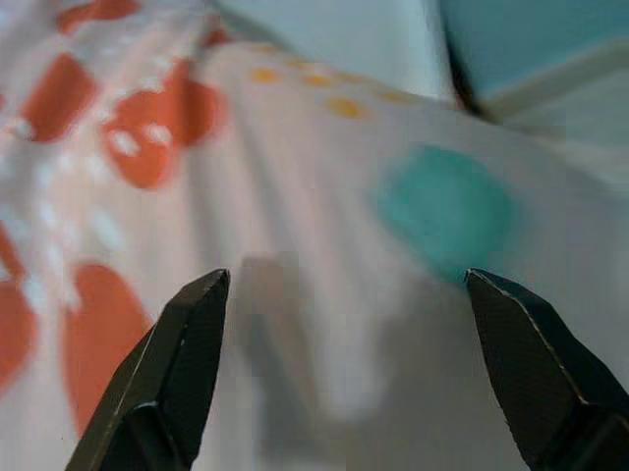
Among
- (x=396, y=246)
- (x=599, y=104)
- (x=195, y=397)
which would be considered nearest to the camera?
(x=195, y=397)

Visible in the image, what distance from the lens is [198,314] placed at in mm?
88

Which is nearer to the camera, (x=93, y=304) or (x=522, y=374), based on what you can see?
(x=522, y=374)

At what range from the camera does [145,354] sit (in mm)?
77

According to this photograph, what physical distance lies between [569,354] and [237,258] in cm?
10.0

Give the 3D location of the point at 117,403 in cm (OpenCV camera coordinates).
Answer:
(-3.4, 3.0, 6.8)

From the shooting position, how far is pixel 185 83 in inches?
6.48

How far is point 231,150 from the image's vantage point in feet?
0.47

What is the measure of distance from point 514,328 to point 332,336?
0.05m

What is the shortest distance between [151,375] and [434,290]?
79mm

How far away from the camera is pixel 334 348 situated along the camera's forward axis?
4.60 inches

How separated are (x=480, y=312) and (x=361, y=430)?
0.151 feet

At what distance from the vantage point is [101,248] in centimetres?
13.8

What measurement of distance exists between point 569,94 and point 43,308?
105.7 cm

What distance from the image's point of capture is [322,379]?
115 millimetres

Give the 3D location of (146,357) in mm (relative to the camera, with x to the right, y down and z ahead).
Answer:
(-32, 24, 76)

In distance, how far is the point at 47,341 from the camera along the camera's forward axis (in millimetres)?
132

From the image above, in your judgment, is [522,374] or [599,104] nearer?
[522,374]

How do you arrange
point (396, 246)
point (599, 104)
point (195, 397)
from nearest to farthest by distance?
point (195, 397) → point (396, 246) → point (599, 104)

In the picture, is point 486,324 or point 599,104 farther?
point 599,104

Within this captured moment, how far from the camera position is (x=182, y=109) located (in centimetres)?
15.7

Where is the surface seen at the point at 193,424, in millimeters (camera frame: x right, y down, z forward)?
(-25, 40, 81)

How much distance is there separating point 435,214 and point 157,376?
100 mm
